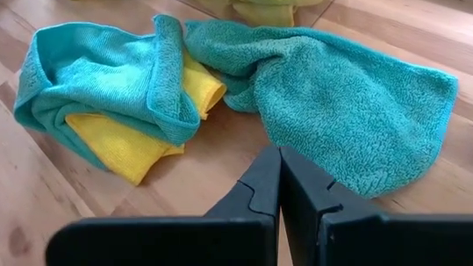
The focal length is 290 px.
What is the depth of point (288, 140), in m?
0.23
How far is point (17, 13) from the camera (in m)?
0.47
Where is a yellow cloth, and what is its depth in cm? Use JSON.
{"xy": [127, 150], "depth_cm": 26.8}
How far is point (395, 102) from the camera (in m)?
0.26
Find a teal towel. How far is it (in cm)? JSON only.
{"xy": [351, 104], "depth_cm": 24.0}
